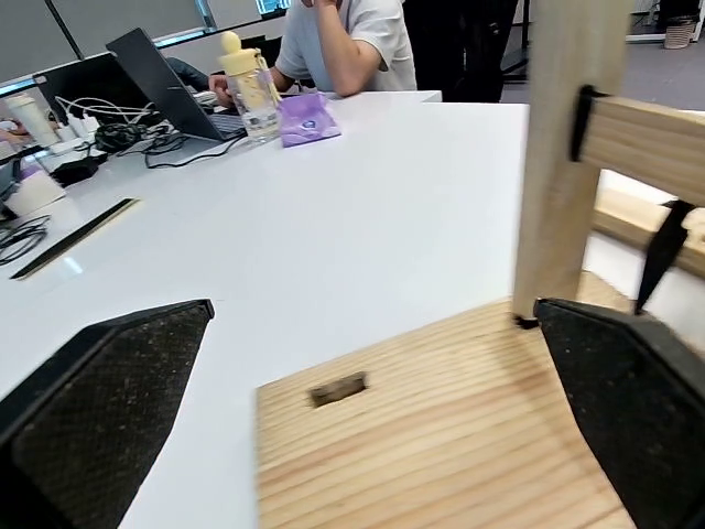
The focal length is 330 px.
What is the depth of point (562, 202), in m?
0.159
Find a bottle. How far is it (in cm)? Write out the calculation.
Pixel: (250, 83)
Edges: (231, 92), (270, 76)
Span in the image = sqrt((270 - 231)^2 + (92 - 76)^2) = 42 px
Physical span ≈ 8.4 cm
Depth = focal length * physical span / span in the image = 330 * 8.4 / 42 = 66.0 cm
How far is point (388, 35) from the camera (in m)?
0.848
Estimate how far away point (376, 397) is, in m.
0.190
